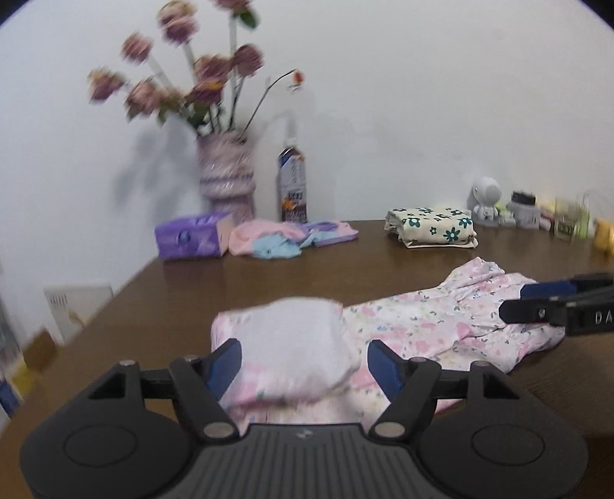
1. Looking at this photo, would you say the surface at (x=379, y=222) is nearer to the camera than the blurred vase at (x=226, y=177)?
no
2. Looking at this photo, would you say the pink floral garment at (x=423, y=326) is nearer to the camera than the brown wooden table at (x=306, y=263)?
yes
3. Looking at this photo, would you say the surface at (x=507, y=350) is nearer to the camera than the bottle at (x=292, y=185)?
yes
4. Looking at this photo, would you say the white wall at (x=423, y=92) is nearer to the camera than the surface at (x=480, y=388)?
no
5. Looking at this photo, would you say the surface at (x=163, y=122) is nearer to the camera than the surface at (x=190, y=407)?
no
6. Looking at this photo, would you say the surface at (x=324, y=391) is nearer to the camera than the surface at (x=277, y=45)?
yes
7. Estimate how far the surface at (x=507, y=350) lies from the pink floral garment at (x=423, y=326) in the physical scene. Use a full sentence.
The distance of the pink floral garment at (x=423, y=326) from the surface at (x=507, y=350) is about 9.4 cm.
